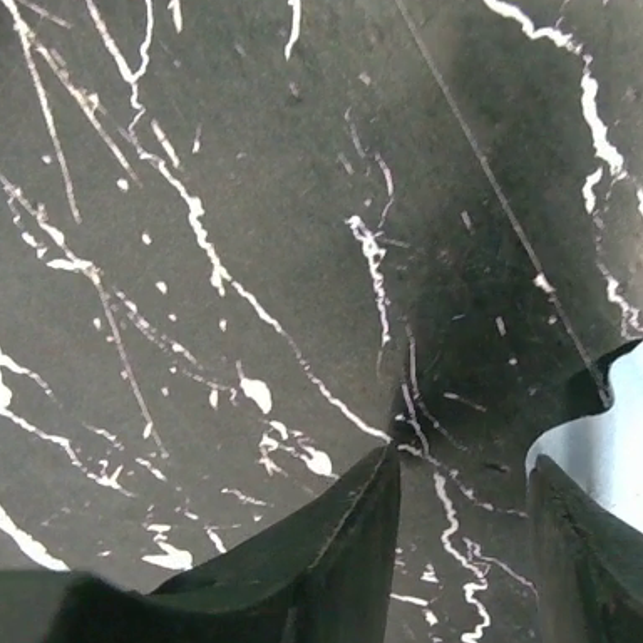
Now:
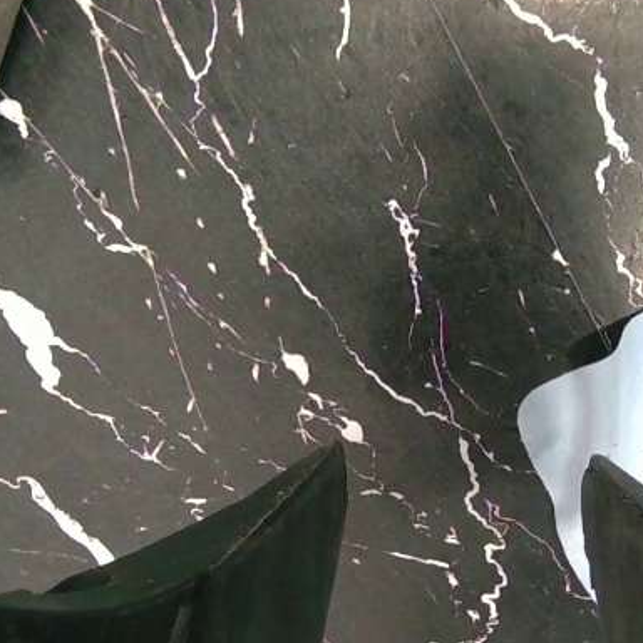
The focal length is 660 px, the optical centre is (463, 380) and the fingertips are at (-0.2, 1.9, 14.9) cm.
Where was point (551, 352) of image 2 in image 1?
[534, 386]
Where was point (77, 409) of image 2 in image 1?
[30, 431]
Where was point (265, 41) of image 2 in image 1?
[205, 36]
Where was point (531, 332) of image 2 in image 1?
[512, 364]
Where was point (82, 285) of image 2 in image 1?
[26, 303]
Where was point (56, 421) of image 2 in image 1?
[9, 442]
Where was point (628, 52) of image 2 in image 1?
[622, 50]
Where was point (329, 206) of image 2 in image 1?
[284, 223]
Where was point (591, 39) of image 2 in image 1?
[579, 34]
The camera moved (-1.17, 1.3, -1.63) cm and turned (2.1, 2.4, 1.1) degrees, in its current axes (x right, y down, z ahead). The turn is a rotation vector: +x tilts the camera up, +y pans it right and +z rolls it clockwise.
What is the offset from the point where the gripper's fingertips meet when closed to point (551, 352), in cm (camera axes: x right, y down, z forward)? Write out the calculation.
In image 1: (534, 386)
Lens distortion: small
Corrected for the turn = (534, 386) rotated by (-2.1, -2.4, -1.1) degrees = (507, 409)
Parallax in y = 409 - 352 = 57 px
Pixels from centre = 409 - 380 = 29 px
Depth = (focal length × move down - pixels from centre × move ahead) / parallax = (660 × 1.3 - 29 × (-1.63)) / 57 = (858 - (-47.27)) / 57 = 905.27 / 57 = 15.9 cm
Right of the camera = (x - centre x) × depth / focal length = (551 - 463) × 15.9 / 660 = 2.1 cm
Down from the camera = (y - centre y) × depth / focal length = (352 - 380) × 15.9 / 660 = -0.7 cm
Offset = (right, down, depth) - fingertips = (2.1, -0.7, 15.9) - (-0.2, 1.9, 14.9) = (2.3, -2.6, 1.0) cm
Between the fingers? no
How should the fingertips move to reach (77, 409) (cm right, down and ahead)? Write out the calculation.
In image 1: (30, 431)
Lens distortion: small
Corrected for the turn = (30, 431) rotated by (-2.1, -2.4, -1.1) degrees = (-11, 466)
Parallax in x = -11 - 77 = -88 px
Pixels from centre = -11 - 463 = -474 px
Depth = (focal length × move right - pixels from centre × move ahead) / parallax = (660 × (-1.17) - (-474) × (-1.63)) / (-88) = (-772.2 - 772.62) / (-88) = -1544.82 / (-88) = 17.6 cm
Right of the camera ≈ -10.5 cm
Down from the camera ≈ 0.8 cm
Offset = (right, down, depth) - fingertips = (-10.5, 0.8, 17.6) - (-0.2, 1.9, 14.9) = (-10.3, -1.1, 2.7) cm
Between the fingers? no
